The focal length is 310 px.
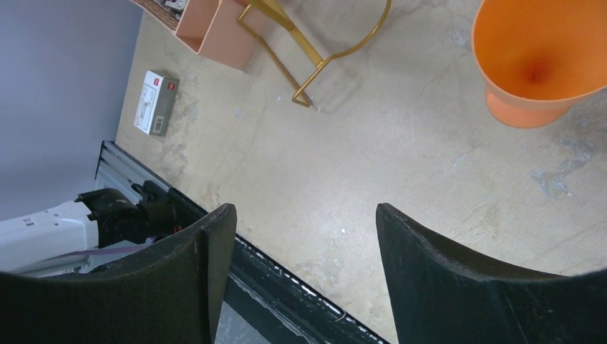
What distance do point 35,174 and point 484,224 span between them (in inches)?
32.02

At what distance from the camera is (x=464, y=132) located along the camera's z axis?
33.3 centimetres

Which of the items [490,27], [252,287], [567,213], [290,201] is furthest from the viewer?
[252,287]

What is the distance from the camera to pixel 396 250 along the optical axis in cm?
11.9

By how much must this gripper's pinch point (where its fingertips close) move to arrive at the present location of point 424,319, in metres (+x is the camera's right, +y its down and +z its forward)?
(0.035, 0.026, -0.059)

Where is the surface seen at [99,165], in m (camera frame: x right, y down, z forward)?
(-0.495, -0.028, 0.725)

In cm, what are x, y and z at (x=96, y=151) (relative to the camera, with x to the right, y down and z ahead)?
(-48.7, -5.8, 70.6)

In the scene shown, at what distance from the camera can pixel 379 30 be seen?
0.379m

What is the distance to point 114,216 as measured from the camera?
0.458 meters

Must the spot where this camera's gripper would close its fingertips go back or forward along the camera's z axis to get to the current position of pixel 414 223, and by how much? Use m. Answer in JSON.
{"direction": "back", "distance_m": 0.037}

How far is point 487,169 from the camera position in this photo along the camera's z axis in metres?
0.321

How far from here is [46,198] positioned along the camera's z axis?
67.2cm

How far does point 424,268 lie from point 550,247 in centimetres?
28.9

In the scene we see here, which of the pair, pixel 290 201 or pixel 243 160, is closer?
pixel 290 201

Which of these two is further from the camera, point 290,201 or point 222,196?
point 222,196

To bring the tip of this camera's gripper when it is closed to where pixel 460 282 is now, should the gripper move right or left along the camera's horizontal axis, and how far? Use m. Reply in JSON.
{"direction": "right", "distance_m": 0.035}

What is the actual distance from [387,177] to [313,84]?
0.164 meters

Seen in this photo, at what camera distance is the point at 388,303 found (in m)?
0.379

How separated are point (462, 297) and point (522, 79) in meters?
0.262

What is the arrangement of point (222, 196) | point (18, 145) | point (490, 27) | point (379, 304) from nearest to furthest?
1. point (490, 27)
2. point (379, 304)
3. point (222, 196)
4. point (18, 145)

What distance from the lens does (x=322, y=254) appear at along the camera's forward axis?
426 millimetres

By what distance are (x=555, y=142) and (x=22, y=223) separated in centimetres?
62.4

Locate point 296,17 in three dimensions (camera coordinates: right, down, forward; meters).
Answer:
(-0.018, -0.227, 0.440)

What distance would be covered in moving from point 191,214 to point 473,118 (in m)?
0.466

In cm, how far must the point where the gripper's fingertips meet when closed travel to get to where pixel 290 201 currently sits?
30.3

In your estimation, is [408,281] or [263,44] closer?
[408,281]

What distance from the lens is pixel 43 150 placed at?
626 millimetres
